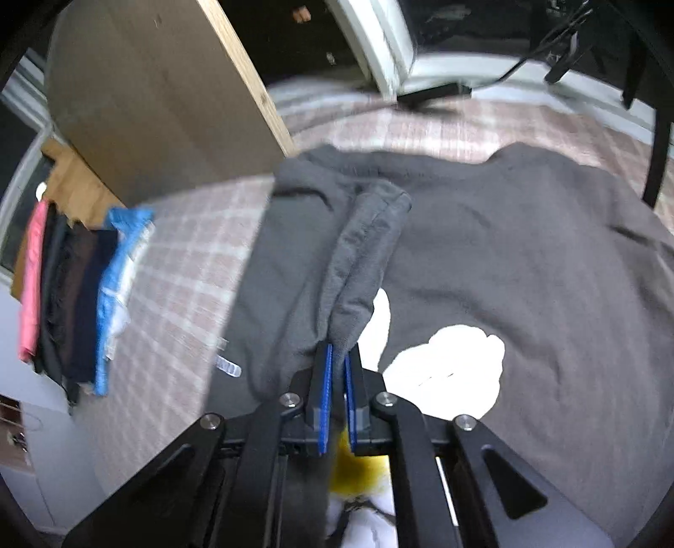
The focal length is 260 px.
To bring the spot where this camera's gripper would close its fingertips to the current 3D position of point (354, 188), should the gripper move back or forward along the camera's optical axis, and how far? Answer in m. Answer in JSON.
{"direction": "forward", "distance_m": 0.064}

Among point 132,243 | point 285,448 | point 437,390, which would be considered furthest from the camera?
point 132,243

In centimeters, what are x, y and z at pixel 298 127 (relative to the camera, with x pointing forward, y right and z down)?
(23.9, -4.0, -16.3)

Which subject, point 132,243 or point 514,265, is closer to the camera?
point 514,265

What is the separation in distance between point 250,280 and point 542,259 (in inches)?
8.35

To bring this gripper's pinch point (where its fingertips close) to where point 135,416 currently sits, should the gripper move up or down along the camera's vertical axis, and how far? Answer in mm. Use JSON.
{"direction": "down", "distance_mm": 136}

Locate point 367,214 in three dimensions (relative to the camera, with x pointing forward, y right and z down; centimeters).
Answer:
(16.8, 2.1, -4.4)

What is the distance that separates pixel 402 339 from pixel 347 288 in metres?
0.043

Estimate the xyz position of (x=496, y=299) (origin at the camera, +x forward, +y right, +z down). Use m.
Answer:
(0.133, 0.095, 0.011)

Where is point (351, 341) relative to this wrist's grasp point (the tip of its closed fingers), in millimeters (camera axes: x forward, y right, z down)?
(5, 7, -5)

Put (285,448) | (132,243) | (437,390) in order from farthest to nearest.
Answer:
(132,243)
(437,390)
(285,448)

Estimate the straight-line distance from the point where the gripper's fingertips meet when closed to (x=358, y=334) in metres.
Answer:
0.015

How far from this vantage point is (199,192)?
0.959 feet

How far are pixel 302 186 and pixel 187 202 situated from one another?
0.198 m

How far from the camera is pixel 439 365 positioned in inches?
5.21

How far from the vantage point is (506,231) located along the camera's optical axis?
0.481 feet

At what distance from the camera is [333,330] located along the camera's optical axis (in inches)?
5.57

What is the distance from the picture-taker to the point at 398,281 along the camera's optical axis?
0.504ft

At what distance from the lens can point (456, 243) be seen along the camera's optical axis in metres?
0.151

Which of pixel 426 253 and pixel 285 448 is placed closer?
pixel 285 448

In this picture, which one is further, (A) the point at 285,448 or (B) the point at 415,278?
(B) the point at 415,278

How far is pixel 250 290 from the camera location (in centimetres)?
18.6

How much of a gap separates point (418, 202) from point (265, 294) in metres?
0.126

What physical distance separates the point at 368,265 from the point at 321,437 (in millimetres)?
104

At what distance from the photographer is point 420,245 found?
15.8 centimetres

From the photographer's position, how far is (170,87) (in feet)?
0.455

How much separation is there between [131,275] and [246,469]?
39.5 cm
